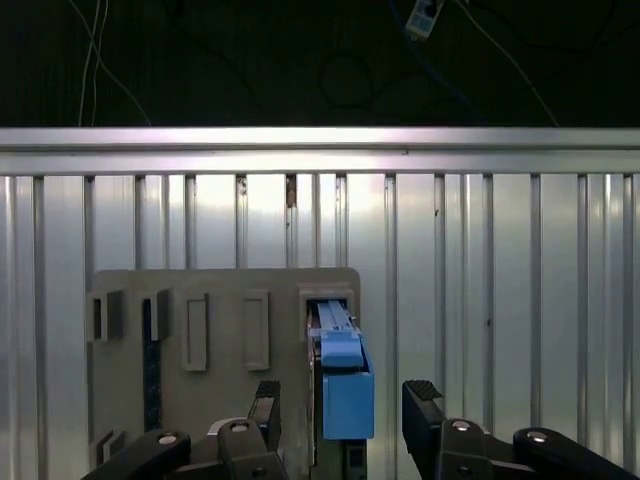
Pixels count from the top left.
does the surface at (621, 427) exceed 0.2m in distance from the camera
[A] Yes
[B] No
A

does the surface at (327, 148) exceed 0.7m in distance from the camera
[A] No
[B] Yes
A

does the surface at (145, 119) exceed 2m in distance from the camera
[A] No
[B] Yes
A

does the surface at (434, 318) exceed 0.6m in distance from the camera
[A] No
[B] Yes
A

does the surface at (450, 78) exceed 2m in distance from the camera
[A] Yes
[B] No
B

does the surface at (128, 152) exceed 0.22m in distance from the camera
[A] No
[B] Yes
B

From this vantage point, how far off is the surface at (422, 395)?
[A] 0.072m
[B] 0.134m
B

